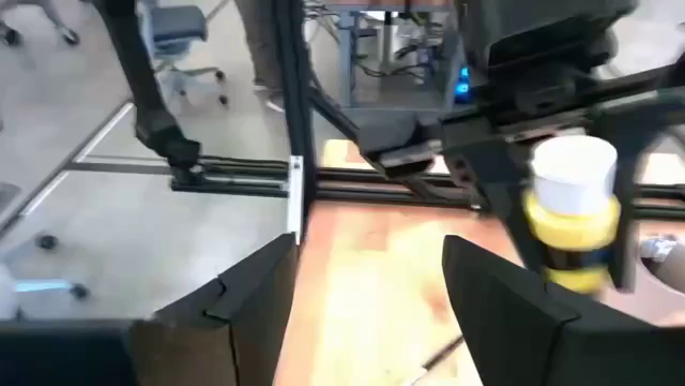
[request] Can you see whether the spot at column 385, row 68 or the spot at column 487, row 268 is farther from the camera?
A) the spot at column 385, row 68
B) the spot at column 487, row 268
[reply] A
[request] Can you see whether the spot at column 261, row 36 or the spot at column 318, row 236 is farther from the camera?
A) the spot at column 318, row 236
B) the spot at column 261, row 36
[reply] B
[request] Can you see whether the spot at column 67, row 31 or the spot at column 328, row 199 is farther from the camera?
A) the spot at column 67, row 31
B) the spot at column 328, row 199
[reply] A
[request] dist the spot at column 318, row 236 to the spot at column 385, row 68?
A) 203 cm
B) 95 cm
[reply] A
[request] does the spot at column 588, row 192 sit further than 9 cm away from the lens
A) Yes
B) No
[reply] A
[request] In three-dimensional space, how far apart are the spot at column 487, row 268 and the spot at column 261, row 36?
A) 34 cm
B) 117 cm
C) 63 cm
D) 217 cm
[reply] D
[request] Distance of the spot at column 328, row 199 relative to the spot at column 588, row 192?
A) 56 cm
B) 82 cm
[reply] A
